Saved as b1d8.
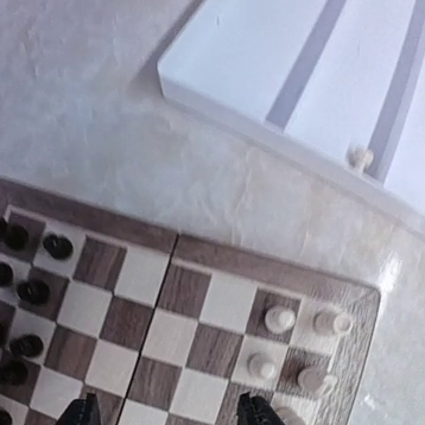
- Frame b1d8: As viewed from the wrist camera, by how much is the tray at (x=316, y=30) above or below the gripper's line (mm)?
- 83 millimetres up.
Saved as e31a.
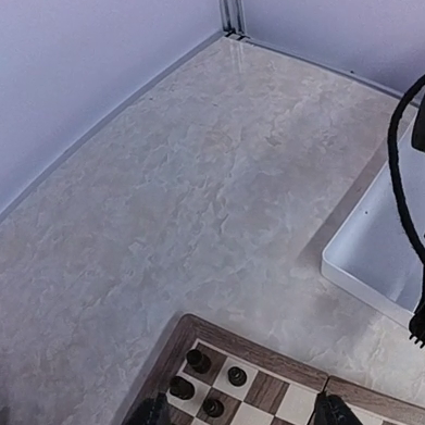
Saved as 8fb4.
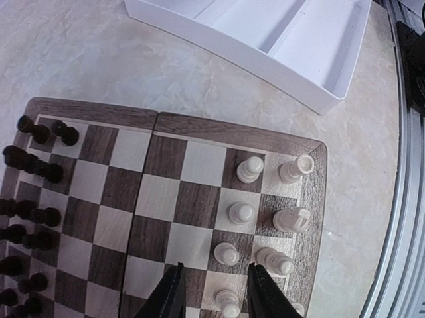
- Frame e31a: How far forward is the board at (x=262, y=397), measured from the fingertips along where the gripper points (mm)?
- 143 millimetres.
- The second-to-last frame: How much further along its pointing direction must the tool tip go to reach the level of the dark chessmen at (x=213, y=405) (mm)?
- 133 millimetres.
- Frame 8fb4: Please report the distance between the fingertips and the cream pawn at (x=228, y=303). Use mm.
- 53 millimetres.
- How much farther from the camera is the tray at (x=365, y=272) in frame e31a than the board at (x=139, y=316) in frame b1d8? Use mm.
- 116 millimetres.
